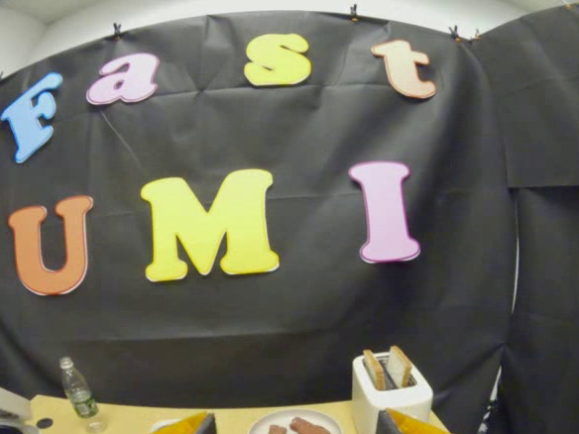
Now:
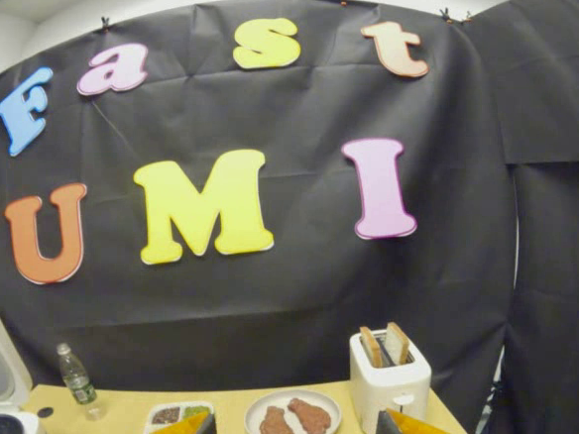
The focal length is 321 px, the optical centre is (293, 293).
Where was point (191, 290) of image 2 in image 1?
[196, 308]
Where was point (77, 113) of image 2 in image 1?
[86, 123]
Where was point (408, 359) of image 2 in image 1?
[411, 382]
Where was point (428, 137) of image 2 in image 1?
[434, 160]
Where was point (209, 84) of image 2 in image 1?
[219, 100]
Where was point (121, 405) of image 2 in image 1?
[122, 420]
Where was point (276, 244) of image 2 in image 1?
[281, 265]
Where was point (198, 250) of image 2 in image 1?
[204, 269]
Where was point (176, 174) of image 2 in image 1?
[184, 192]
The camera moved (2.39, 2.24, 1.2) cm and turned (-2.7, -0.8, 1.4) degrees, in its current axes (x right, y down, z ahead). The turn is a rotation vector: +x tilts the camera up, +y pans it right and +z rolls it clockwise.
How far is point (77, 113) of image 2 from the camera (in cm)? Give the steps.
In image 1: (86, 123)
Lens distortion: too large to triangulate
Depth ≈ 65.4 cm
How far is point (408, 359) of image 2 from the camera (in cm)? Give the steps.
In image 1: (411, 382)
Lens distortion: too large to triangulate
Depth ≈ 57.9 cm
